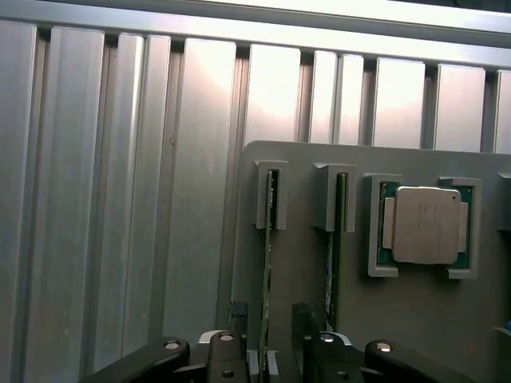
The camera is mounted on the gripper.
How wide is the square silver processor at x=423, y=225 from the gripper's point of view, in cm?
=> 4.0 cm.
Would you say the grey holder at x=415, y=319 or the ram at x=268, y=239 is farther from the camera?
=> The grey holder.
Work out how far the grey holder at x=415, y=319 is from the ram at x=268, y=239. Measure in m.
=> 0.107 m.
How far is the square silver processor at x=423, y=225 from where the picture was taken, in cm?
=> 17.4 cm.
